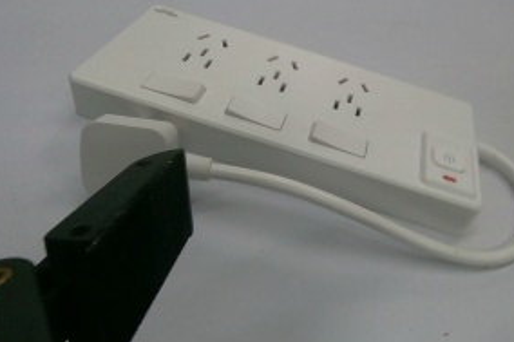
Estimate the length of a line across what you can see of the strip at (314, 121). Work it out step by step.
True span ≈ 21.1 cm
Endpoints: (97, 52), (479, 175)
Span in pixels = √((479 - 97)² + (175 - 52)²) = 401 px
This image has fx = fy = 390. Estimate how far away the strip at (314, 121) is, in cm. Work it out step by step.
Depth = focal length · true span / span in pixels = 390 · 21.1 / 401 = 20.5 cm
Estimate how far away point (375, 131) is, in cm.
21.1
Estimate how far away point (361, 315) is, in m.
0.166
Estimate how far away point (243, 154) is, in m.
0.197
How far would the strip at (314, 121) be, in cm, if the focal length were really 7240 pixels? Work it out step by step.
Depth = focal length · true span / span in pixels = 7240 · 21.1 / 401 = 381.0 cm
